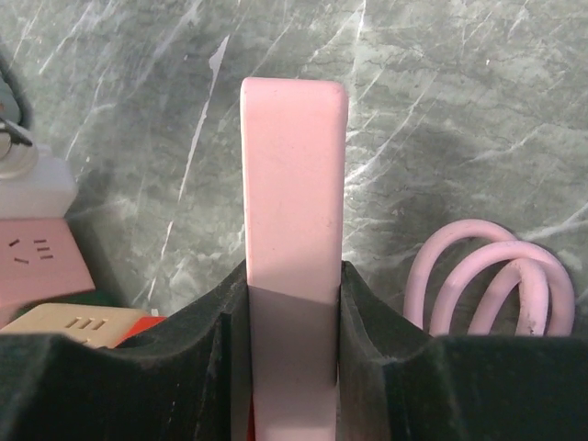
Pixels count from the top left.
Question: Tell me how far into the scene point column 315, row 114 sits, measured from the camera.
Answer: Estimated at 9.3 cm.

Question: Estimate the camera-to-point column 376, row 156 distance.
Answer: 18.2 cm from the camera.

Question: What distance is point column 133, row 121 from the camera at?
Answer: It's 27.3 cm away.

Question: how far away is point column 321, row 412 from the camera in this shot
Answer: It's 12.9 cm away.

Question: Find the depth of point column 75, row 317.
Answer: I'd say 18.0 cm.

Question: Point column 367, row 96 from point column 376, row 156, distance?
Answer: About 2.9 cm apart.

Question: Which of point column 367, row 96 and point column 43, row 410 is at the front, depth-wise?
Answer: Point column 43, row 410.

